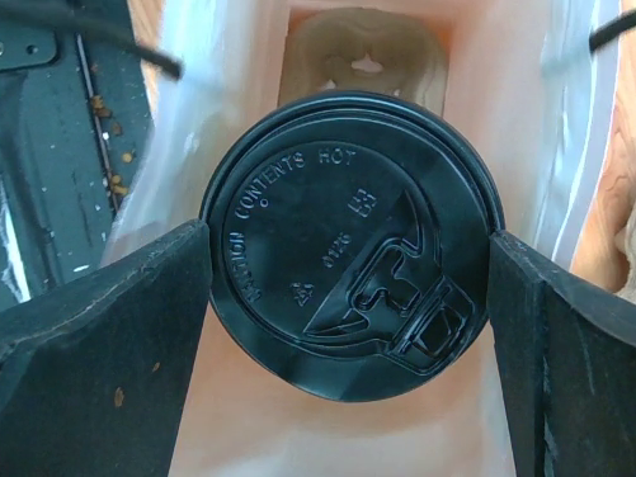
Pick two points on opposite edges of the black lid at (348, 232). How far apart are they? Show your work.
Actual span ≈ 8.3 cm
Edge pixels: (322, 397), (372, 93)
Apparent span = √((372 - 322)² + (397 - 93)²) = 308 px
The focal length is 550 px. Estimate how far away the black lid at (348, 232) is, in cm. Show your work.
Depth = focal length × actual span / apparent span = 550 × 8.3 / 308 = 14.8 cm
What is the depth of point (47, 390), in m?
0.074
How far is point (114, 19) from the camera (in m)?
0.385
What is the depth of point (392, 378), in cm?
14.5
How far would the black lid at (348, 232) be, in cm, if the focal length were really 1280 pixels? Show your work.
Depth = focal length × actual span / apparent span = 1280 × 8.3 / 308 = 34.5 cm
